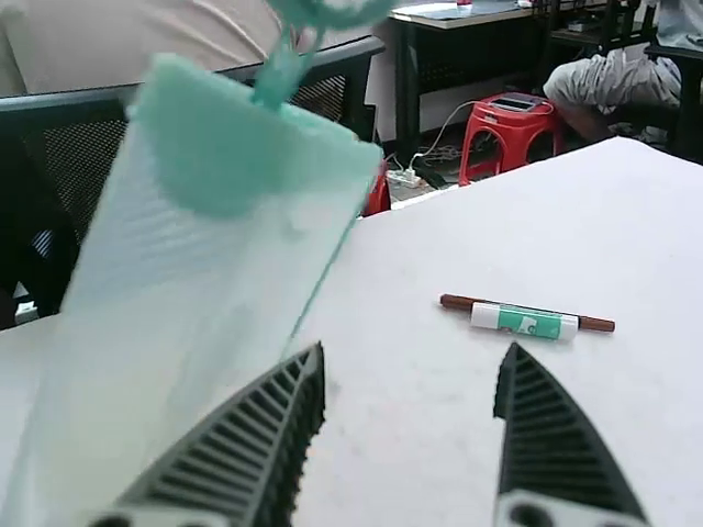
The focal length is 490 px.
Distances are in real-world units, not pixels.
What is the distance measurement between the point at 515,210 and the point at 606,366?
212 millimetres

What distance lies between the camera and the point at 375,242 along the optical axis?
19.70 inches

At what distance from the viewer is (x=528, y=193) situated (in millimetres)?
534

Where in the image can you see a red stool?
(511, 125)

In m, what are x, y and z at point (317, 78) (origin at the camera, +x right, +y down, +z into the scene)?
(-0.045, -0.231, 0.614)

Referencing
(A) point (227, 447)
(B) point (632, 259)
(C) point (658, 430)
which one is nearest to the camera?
(A) point (227, 447)

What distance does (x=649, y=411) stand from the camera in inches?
12.13

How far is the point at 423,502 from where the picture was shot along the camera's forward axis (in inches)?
11.11

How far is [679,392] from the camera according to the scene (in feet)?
1.034

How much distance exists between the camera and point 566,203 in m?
0.506

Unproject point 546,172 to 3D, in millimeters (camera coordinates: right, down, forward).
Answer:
(219, -105, 568)

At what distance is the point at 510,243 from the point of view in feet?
1.525

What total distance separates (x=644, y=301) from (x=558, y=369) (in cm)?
9.8

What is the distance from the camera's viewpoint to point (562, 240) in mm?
457

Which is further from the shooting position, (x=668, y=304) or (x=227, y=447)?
(x=668, y=304)

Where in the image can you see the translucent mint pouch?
(188,286)

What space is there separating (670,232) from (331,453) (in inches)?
13.99

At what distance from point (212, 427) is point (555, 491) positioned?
62 millimetres

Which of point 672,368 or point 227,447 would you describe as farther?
point 672,368
